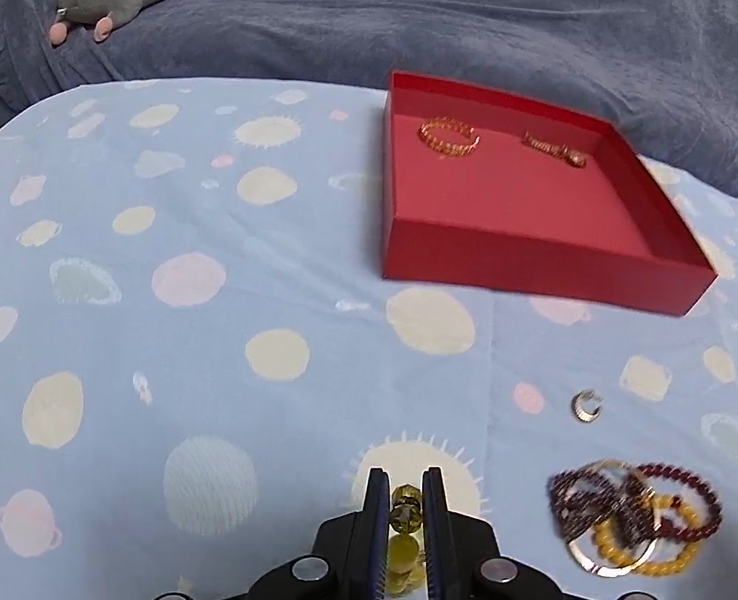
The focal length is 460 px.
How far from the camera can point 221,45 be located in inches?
30.97

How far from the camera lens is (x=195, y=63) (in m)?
0.798

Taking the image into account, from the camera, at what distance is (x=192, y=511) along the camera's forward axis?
176mm

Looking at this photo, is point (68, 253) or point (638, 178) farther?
point (638, 178)

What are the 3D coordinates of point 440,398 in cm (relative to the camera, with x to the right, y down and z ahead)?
(3.6, 5.0, 22.8)

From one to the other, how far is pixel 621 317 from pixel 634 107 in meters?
0.796

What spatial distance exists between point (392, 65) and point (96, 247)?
707 millimetres

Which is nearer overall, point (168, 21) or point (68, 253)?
point (68, 253)

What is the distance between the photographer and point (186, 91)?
17.82 inches

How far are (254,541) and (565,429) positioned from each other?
0.551ft

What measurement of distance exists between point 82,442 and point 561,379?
0.860 ft

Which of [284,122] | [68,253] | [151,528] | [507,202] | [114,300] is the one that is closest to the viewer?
[151,528]

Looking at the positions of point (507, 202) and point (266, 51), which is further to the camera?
point (266, 51)

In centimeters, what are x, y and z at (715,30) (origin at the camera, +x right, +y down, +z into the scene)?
(102.5, -89.6, 92.7)

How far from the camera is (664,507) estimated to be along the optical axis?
0.630ft

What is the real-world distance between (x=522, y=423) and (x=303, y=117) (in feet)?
1.119

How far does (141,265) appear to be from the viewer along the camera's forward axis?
0.883ft

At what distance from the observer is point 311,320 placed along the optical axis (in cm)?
25.3

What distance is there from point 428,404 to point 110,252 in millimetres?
229

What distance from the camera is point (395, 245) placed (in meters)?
0.256

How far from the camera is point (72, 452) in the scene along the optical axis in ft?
0.603

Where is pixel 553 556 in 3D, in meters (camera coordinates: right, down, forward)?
(0.085, 0.117, 0.175)

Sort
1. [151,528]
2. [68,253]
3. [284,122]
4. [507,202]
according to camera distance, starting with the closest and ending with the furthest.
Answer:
[151,528], [68,253], [507,202], [284,122]
